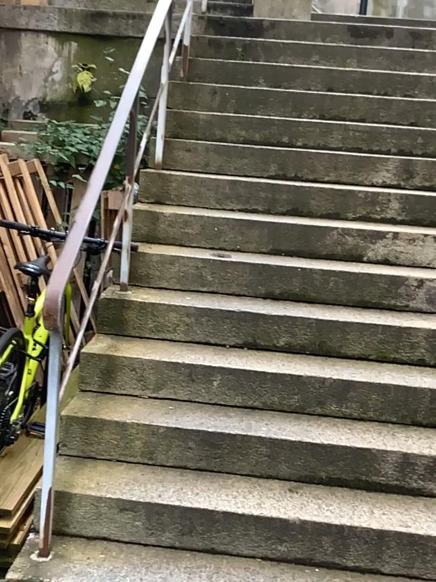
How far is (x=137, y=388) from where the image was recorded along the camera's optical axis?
3.41m

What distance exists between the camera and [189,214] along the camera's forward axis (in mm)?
4407

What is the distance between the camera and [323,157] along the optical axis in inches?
195

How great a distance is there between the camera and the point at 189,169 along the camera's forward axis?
15.7ft

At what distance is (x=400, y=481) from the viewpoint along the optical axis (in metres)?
3.12

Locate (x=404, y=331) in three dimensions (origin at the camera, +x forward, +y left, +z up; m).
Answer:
(3.72, -0.80, -0.18)

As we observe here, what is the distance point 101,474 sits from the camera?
3.04 meters

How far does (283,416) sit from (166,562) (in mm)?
808

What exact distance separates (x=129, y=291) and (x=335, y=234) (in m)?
1.13

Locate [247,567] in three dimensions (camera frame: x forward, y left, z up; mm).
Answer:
(2793, -97, -910)

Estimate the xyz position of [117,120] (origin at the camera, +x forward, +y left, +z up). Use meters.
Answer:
(3.58, 0.41, 0.69)

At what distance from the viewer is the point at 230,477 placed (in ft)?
10.1

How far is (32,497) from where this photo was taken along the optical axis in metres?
2.82

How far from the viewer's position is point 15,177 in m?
4.56
